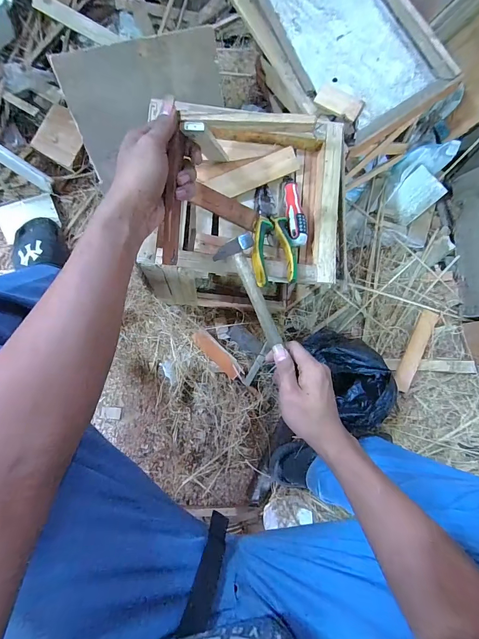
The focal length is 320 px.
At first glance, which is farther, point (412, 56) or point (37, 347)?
point (412, 56)

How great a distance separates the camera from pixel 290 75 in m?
0.559

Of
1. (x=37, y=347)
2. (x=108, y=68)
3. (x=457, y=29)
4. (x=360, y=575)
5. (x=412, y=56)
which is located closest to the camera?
(x=37, y=347)

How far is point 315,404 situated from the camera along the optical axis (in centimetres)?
36.0

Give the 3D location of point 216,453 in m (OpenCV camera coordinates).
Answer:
(-0.049, 0.286, 0.676)

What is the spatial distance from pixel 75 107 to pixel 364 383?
2.557ft

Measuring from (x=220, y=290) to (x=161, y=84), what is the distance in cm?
39.6

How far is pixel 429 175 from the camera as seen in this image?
2.428ft

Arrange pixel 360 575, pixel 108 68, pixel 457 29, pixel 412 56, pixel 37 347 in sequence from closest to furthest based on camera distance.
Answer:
pixel 37 347
pixel 360 575
pixel 412 56
pixel 108 68
pixel 457 29

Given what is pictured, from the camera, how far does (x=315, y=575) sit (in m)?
0.366

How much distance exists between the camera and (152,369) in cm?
70.4

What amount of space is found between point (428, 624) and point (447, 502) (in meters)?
0.164

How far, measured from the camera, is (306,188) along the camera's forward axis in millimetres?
508

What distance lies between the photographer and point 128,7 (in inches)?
29.66

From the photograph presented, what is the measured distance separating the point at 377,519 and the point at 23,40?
3.696ft

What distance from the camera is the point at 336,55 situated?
0.546 meters

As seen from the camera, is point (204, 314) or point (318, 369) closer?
point (318, 369)

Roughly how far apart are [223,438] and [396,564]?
418 mm

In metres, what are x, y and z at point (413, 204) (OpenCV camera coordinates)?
(0.422, -0.278, 0.773)

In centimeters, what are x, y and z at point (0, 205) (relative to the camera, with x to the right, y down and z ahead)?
(-54.7, -26.1, 72.9)

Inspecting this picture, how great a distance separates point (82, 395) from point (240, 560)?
27.8 cm

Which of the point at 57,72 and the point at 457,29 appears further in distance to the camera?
the point at 457,29

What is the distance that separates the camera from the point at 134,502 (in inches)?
13.79
